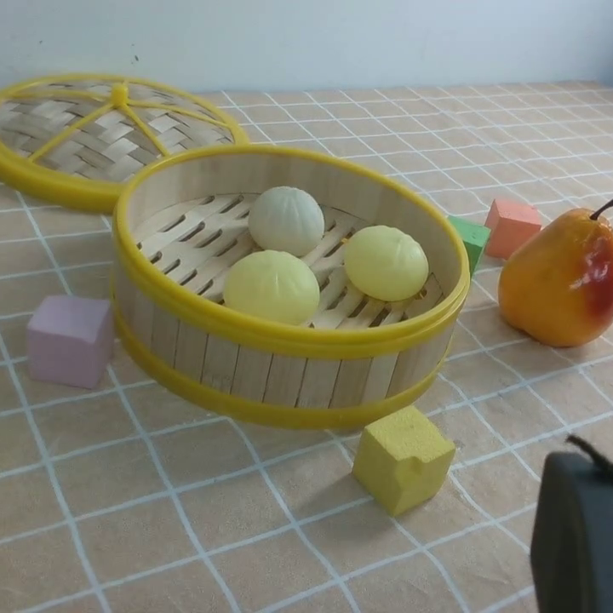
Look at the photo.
Please work out how wide the basket at pixel (328, 373) is.
Options: 192 mm | 296 mm
192 mm
camera to the basket at pixel (328, 373) distance pls
Options: 208 mm | 406 mm
406 mm
